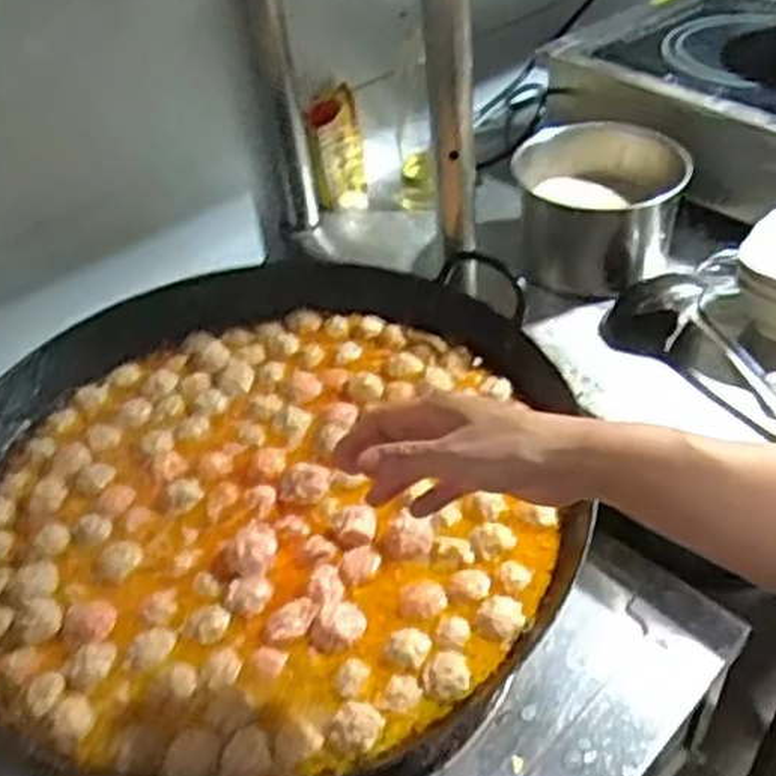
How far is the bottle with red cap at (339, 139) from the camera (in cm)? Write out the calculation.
Edge pixels: (326, 86), (346, 209)
Actual size ≈ 14.4 cm
Size in pixels = √((346 − 326)² + (209 − 86)²) = 125 px
Focal length ≈ 870 px
Depth = focal length × actual size / size in pixels = 870 × 14.4 / 125 = 100.2 cm
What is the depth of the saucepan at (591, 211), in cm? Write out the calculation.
Edge pixels: (511, 173), (693, 173)
Actual size ≈ 19.0 cm
Size in pixels = 693 − 511 = 182 px
Depth = focal length × actual size / size in pixels = 870 × 19.0 / 182 = 90.8 cm
